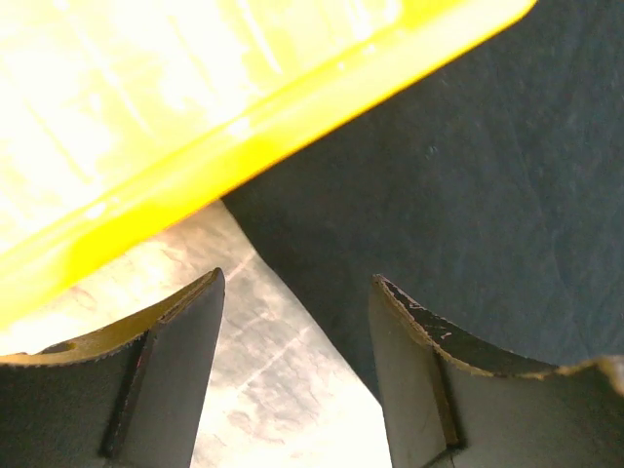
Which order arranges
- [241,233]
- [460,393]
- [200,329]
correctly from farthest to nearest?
[241,233] → [200,329] → [460,393]

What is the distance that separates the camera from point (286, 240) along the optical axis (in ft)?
0.55

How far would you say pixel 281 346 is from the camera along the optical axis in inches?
7.29

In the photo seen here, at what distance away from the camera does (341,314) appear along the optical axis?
0.616 ft

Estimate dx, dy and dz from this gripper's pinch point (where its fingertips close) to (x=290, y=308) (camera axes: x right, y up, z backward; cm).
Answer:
(-0.4, -1.6, -3.2)

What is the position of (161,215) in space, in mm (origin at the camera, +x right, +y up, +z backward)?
(-42, 6, -107)

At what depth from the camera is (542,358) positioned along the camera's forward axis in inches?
9.40

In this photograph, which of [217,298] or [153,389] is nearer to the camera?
[153,389]

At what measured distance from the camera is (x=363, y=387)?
205 millimetres

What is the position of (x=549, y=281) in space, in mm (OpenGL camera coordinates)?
(142, -27, -224)

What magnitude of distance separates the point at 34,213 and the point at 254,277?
0.289 feet

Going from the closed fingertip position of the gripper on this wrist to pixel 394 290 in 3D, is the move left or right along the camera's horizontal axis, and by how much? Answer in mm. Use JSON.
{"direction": "right", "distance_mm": 33}

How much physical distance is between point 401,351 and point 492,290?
0.461 feet

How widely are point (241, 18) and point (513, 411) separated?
6.01 inches

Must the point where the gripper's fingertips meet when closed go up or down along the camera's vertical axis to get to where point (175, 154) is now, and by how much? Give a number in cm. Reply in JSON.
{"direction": "up", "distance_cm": 5.0}

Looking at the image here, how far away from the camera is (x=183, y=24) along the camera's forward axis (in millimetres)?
140

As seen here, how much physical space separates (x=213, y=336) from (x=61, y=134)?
0.09 m

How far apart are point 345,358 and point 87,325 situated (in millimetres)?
120

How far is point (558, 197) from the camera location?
0.695 feet

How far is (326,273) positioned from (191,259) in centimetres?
6.1

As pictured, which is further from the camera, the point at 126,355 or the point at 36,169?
the point at 36,169

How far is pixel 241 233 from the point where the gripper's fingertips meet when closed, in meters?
0.04

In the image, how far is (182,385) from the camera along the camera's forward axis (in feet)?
0.34

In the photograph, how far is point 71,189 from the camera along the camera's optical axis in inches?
5.57

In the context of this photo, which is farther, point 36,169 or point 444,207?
point 444,207

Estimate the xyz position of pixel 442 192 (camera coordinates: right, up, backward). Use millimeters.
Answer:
(65, 22, -187)

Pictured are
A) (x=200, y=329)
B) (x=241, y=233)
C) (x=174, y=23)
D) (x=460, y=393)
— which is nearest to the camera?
(x=460, y=393)
